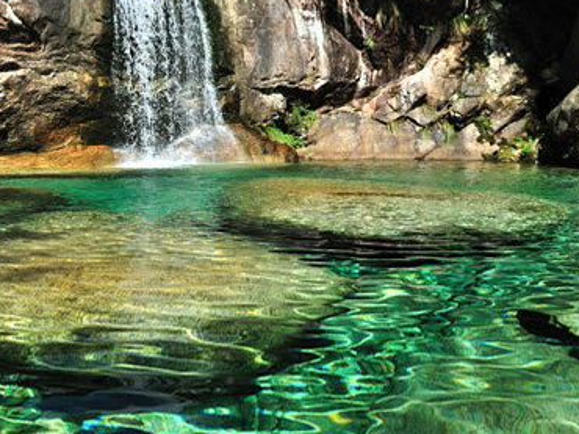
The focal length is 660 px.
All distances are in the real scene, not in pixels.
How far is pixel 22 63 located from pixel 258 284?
10861 mm

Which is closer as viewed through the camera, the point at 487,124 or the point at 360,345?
the point at 360,345

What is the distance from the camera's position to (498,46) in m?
14.8

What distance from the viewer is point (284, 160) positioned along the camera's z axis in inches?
572

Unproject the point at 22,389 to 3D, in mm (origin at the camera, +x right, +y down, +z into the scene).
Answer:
(-897, 571, 2231)

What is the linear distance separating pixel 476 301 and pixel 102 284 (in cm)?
188

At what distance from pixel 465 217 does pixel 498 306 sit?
2604 mm

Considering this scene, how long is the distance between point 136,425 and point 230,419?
0.28 m

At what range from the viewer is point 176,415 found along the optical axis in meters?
2.10

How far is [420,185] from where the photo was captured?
327 inches

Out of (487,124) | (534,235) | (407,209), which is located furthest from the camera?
(487,124)

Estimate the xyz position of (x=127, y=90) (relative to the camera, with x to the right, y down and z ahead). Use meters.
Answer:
(-3.52, -2.76, 13.88)

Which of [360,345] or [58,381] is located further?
[360,345]

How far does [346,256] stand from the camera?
4.22 meters

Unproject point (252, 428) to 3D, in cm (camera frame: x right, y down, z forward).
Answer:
(-11, 63, 204)

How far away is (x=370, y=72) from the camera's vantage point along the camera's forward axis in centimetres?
1612

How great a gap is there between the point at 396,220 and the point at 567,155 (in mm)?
7813

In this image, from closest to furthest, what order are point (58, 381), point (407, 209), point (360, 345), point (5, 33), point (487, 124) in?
point (58, 381) → point (360, 345) → point (407, 209) → point (5, 33) → point (487, 124)

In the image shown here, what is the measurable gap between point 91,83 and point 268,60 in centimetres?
415

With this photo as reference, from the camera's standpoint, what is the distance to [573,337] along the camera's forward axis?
108 inches

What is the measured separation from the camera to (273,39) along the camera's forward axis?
1515 cm

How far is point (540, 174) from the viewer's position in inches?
401

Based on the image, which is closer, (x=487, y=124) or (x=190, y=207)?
(x=190, y=207)
